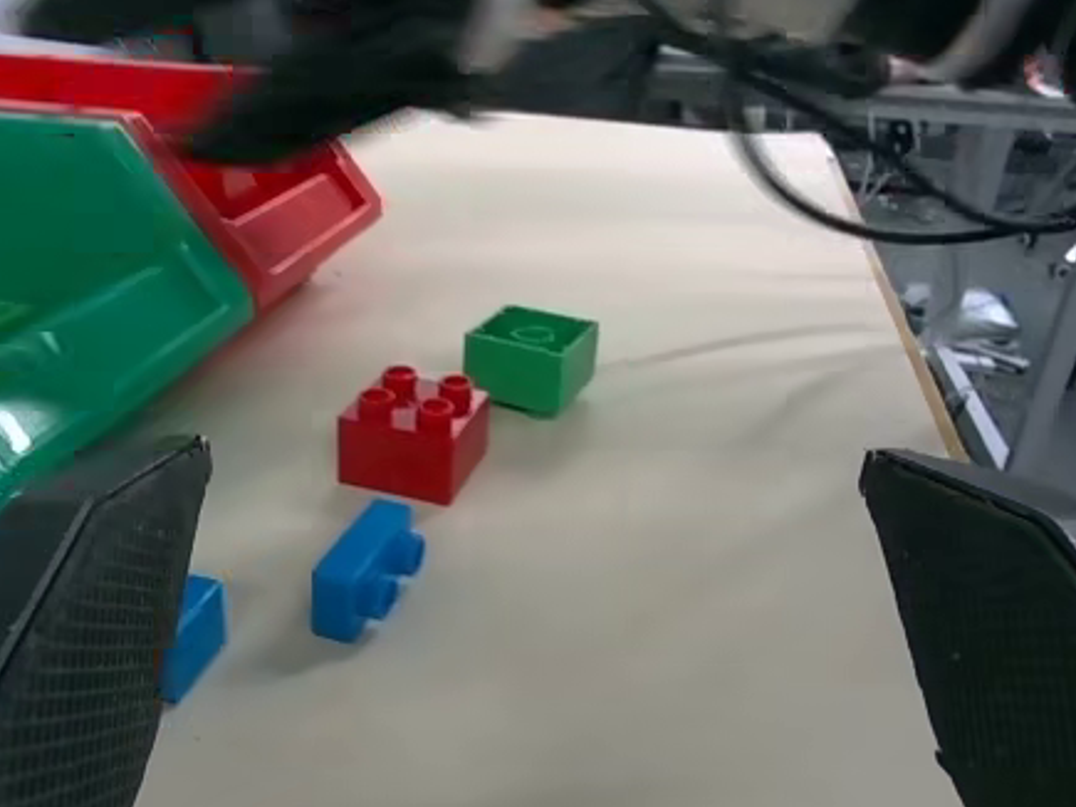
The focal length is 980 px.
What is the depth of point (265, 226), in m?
0.333
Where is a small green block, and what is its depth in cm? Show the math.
Position in the image: (533, 360)
Edge pixels: (466, 346), (591, 374)
Span in the image = √((591 - 466)² + (374 - 346)²) = 128 px
True span ≈ 4.3 cm
Depth = focal length · true span / span in the image = 980 · 4.3 / 128 = 32.9 cm
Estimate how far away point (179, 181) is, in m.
0.296
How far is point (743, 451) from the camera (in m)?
0.293
